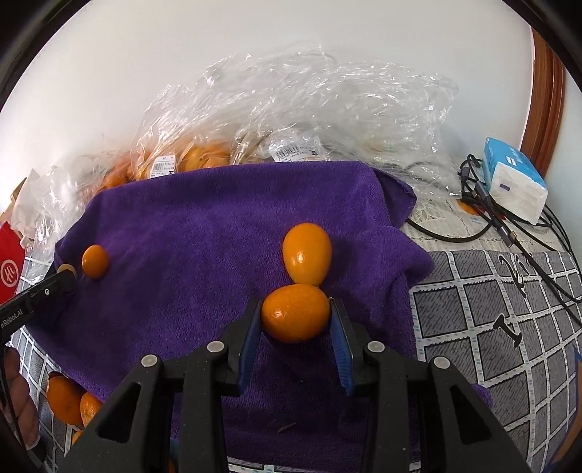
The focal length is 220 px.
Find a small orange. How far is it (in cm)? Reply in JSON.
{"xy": [295, 311], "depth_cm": 10.2}
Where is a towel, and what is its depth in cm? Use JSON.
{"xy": [192, 243], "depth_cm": 17.4}
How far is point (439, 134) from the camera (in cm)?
21.1
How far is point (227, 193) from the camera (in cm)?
20.0
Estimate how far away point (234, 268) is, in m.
0.153
